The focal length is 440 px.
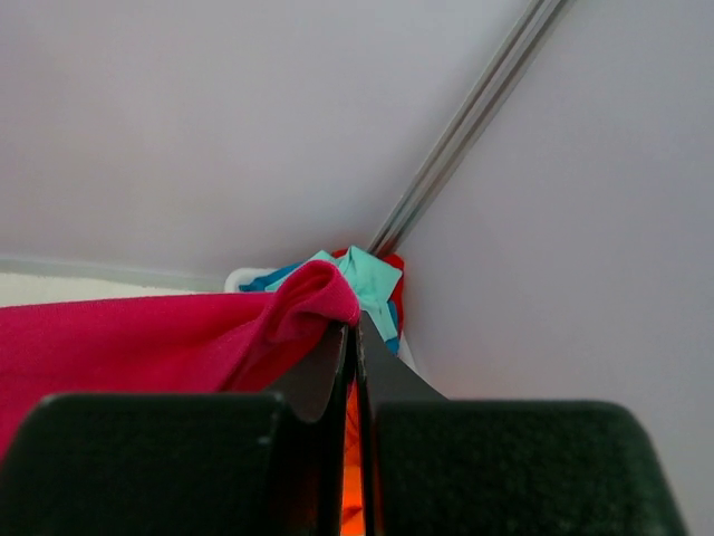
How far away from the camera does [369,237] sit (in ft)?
2.404

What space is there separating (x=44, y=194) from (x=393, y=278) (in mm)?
463

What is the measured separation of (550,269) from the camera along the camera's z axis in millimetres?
460

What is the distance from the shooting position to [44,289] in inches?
22.79

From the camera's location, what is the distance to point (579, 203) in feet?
1.436

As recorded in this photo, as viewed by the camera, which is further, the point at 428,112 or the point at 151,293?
the point at 151,293

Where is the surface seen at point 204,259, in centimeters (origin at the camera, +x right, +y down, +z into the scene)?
(-24.1, -1.2, 68.1)

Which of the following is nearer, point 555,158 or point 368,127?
point 555,158

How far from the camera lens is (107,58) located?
1.418 ft

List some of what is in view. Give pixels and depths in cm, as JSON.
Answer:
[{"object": "white basket", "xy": [237, 276], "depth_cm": 59.7}, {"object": "teal t-shirt", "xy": [366, 279], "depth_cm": 61.6}]

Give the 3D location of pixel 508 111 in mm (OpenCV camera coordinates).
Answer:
(184, -192, 535)

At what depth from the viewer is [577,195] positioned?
440mm

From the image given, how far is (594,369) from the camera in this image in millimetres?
405

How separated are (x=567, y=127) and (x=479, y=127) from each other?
5.19 inches

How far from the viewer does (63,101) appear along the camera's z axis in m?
0.453

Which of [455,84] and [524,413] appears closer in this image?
[524,413]

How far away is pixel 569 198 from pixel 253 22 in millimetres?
369

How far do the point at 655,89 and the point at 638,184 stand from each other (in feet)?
0.275
